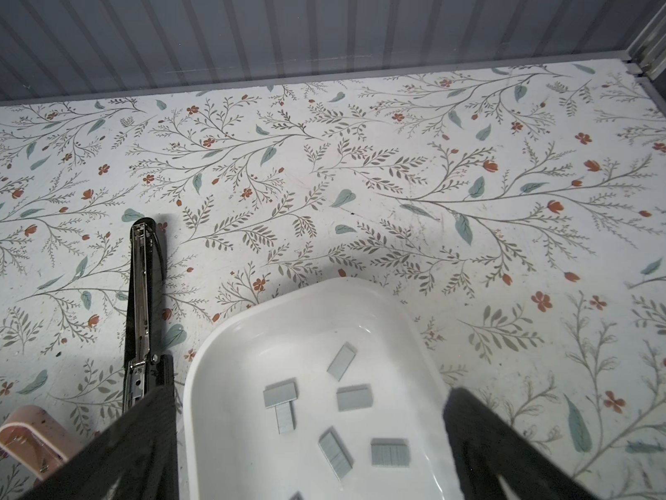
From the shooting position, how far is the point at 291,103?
15.77 inches

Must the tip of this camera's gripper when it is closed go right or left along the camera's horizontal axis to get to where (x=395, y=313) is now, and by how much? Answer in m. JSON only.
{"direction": "right", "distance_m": 0.053}

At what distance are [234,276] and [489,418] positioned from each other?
25.5 centimetres

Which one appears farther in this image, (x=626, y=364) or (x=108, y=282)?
(x=108, y=282)

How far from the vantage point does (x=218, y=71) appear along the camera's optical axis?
0.444 meters

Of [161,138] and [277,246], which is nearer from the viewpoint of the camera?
[277,246]

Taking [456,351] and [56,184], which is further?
[56,184]

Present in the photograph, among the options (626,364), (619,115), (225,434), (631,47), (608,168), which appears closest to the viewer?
(225,434)

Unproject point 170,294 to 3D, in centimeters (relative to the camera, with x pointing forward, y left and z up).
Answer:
(28.0, 17.0, -4.3)

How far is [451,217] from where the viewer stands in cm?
31.4

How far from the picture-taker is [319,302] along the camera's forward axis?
223mm

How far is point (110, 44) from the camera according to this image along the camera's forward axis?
39.9 cm

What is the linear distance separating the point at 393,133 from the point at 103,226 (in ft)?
1.239

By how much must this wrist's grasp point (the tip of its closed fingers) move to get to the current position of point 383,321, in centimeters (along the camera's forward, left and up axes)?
(13.6, -4.8, -0.5)

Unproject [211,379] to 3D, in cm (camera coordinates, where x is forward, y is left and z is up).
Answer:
(20.0, 9.0, -8.9)

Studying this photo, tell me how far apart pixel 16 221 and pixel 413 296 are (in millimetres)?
487

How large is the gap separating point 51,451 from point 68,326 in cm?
11.9

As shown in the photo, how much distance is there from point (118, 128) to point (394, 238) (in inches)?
16.77

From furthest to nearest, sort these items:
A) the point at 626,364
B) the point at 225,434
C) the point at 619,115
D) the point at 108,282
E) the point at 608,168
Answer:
1. the point at 619,115
2. the point at 608,168
3. the point at 108,282
4. the point at 626,364
5. the point at 225,434

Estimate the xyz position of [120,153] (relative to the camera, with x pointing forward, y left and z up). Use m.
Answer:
(0.367, 0.299, 0.127)

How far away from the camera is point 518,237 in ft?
0.990

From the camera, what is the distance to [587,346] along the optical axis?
25.7cm

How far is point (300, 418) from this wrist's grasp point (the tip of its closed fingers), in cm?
15.8

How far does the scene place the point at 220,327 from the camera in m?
0.200

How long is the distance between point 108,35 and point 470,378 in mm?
624

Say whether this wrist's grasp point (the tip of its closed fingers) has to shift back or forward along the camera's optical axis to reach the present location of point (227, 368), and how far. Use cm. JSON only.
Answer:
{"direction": "forward", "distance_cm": 12.3}

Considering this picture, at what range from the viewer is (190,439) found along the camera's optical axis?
0.170 m
